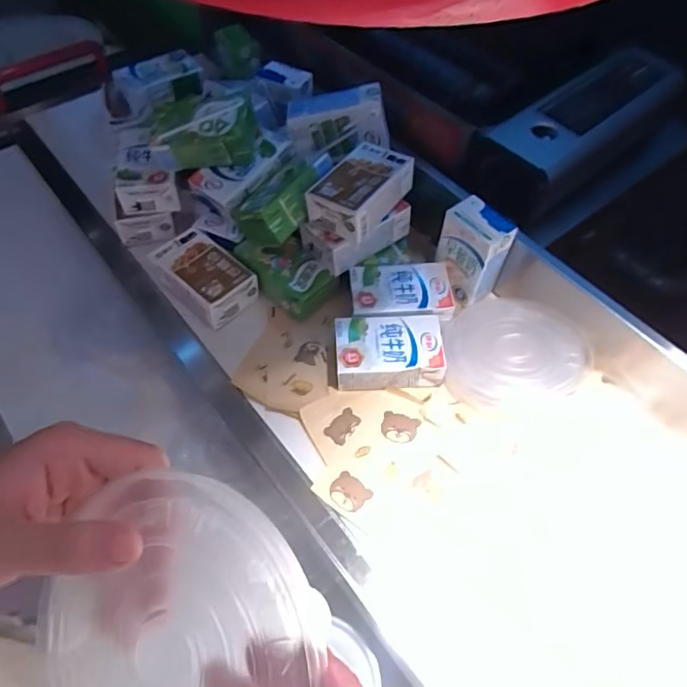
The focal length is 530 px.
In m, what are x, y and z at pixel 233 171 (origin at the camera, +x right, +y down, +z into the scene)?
(-0.123, -0.194, 0.595)

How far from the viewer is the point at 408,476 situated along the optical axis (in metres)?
0.50

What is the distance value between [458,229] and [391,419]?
207 mm

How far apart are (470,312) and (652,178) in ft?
3.13

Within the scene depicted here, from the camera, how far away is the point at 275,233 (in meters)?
0.55

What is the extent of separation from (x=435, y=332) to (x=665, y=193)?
1.05 metres

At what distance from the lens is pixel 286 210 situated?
0.55 metres

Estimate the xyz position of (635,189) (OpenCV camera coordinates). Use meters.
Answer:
(0.701, -0.369, 1.272)

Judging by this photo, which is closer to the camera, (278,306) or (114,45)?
(278,306)

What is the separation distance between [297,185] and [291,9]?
382mm

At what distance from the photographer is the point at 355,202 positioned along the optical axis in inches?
20.68

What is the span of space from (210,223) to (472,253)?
298 millimetres

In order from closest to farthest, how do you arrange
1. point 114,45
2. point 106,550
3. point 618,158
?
point 106,550, point 618,158, point 114,45

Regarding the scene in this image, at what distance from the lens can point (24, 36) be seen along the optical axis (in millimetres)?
1257

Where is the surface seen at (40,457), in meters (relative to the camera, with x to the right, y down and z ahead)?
(-0.129, 0.048, 0.225)

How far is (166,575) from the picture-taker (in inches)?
8.27

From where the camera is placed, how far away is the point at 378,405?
0.54 metres

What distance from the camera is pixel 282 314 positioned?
0.60 m

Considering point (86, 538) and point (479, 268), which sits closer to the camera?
point (86, 538)

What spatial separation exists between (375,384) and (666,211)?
114.8 centimetres

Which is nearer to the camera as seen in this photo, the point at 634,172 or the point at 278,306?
the point at 278,306

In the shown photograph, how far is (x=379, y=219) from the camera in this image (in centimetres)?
55.9

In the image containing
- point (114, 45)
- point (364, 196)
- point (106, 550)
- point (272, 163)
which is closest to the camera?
point (106, 550)
